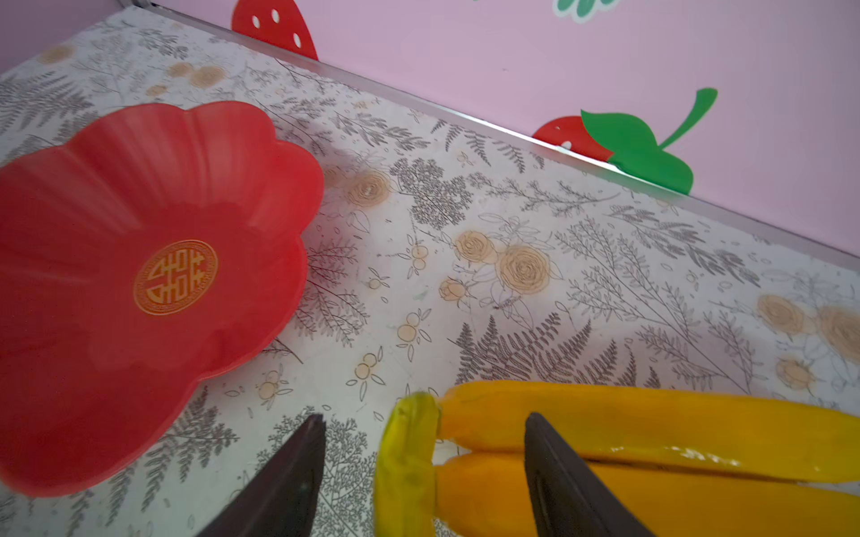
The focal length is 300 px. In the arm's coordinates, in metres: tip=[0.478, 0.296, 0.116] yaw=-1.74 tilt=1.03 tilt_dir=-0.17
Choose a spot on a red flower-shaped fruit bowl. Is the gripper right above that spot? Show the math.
Red flower-shaped fruit bowl: at (153, 219)
Where the gripper would land: (421, 433)
Gap right in the picture ≈ -0.225 m
Gap up in the picture ≈ 0.157 m
Picture right, in the arm's axes = (cos(yaw), sin(yaw)) = (cos(-1.74), sin(-1.74)) = (-0.168, -0.986)
Picture up, in the arm's axes = (-sin(yaw), cos(yaw)) = (0.986, -0.168)
Move = gap right * picture right + gap up * picture up = -0.225 * (-0.168, -0.986) + 0.157 * (0.986, -0.168) = (0.193, 0.195) m
Target = tip + move = (0.478, 0.296) + (0.193, 0.195) = (0.671, 0.491) m
Distance to move = sqrt(0.193^2 + 0.195^2) = 0.274 m
Lined up (within 0.02 m)? 0.274 >= 0.02, so no
